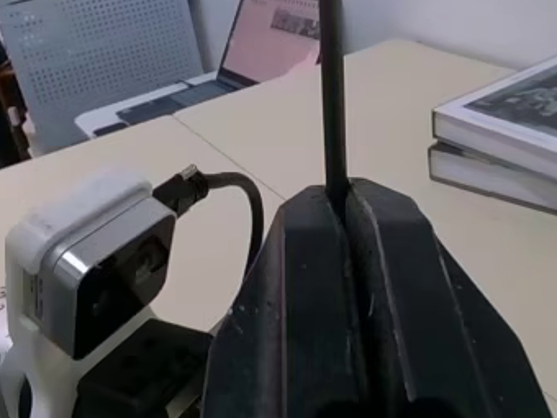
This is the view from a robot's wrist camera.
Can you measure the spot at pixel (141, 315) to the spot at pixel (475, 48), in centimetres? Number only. 74.1
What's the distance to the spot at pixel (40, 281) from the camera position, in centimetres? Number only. 20.0
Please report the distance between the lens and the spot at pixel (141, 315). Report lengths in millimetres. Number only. 241
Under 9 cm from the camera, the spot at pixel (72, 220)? no
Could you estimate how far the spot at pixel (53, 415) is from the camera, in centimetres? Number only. 22.4
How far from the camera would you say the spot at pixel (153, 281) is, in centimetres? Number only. 23.3
